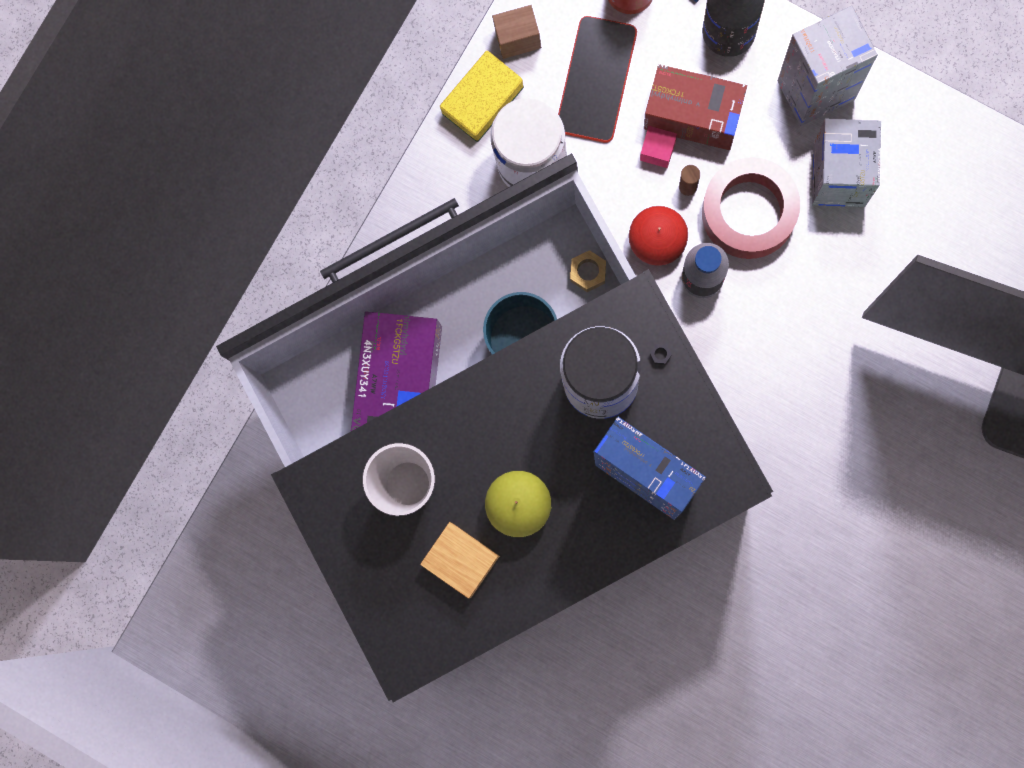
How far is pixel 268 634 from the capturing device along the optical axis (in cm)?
209.8

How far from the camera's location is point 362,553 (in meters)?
1.776

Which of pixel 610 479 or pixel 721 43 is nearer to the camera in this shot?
pixel 610 479

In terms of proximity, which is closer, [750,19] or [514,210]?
[514,210]

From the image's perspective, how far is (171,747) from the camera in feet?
5.905

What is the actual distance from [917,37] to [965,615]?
1.142 meters

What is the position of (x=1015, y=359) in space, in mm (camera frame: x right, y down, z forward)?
(563, -27, 1939)

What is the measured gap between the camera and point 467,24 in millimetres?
2865

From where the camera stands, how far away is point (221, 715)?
2.090m

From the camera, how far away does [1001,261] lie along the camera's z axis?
6.883 ft

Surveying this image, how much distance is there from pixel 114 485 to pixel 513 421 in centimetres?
114.0

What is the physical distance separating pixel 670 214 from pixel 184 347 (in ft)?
3.097

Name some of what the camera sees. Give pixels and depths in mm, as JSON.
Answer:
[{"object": "sponge", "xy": [481, 95], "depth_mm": 2122}, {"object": "box", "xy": [695, 106], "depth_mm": 2066}]

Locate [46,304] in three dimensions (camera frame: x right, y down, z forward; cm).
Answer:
(-55.9, -9.5, 208.4)

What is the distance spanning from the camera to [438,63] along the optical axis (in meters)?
2.861

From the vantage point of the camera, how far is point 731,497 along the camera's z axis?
1761mm

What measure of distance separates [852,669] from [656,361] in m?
0.525
